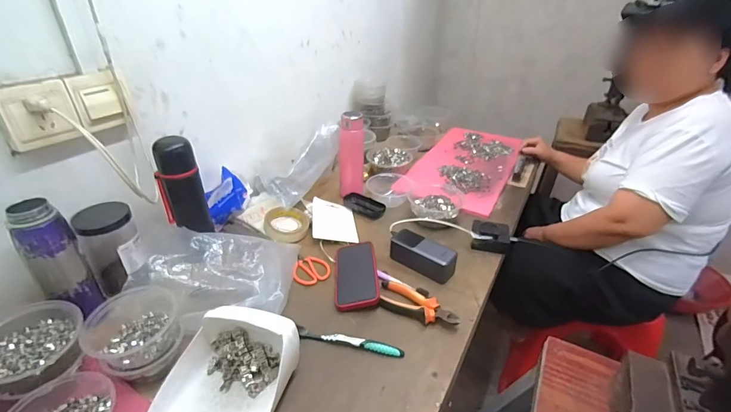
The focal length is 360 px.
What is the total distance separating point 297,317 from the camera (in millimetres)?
605

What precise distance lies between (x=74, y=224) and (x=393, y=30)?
116.7 cm

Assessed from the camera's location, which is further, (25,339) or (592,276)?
(592,276)

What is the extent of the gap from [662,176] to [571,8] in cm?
111.5

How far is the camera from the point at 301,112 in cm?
101.1

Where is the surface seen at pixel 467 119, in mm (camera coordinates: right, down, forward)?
(529, -449, 1871)

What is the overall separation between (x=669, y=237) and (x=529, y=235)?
0.315 metres

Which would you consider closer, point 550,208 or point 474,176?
point 474,176

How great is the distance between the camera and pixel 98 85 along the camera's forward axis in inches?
22.49

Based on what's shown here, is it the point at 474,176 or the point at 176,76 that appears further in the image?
the point at 474,176

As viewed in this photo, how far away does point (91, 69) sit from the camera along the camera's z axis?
56.8cm

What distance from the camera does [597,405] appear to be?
52.8cm

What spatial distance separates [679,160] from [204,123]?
3.280 feet

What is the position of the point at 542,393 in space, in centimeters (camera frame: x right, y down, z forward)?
(26.9, 28.4, 54.9)

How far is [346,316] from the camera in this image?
2.028 ft

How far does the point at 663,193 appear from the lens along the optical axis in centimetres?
75.5

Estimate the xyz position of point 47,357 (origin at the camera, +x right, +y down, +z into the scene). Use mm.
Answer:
(-396, 189, 450)

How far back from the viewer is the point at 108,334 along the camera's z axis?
1.665ft

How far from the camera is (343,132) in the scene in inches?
34.46

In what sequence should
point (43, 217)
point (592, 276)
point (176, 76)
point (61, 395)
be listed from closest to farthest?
1. point (61, 395)
2. point (43, 217)
3. point (176, 76)
4. point (592, 276)

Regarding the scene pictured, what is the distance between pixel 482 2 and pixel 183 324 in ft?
5.699

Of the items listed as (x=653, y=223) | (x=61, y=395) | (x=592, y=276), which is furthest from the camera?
(x=592, y=276)

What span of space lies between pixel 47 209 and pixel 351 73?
905 mm
